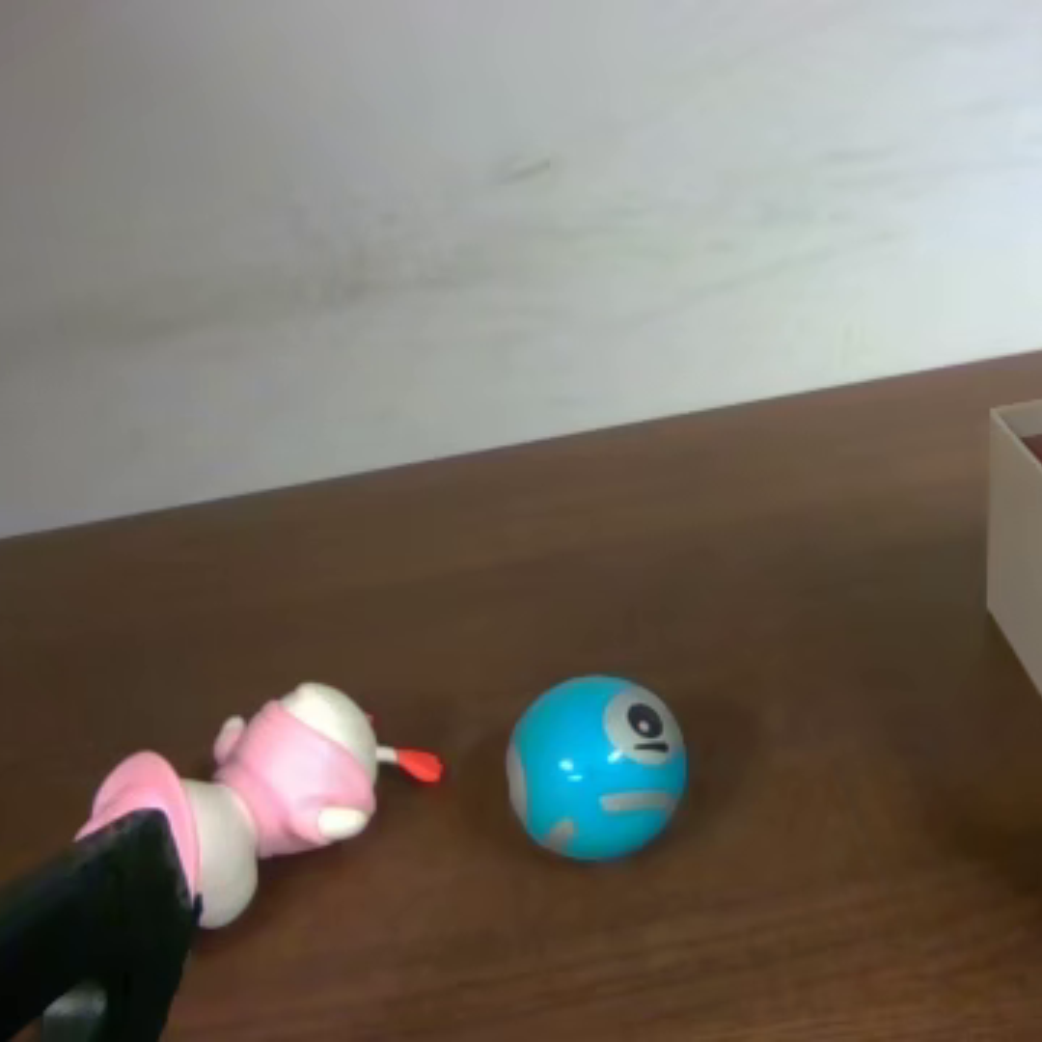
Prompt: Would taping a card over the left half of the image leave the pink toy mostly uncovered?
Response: no

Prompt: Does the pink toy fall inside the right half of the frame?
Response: no

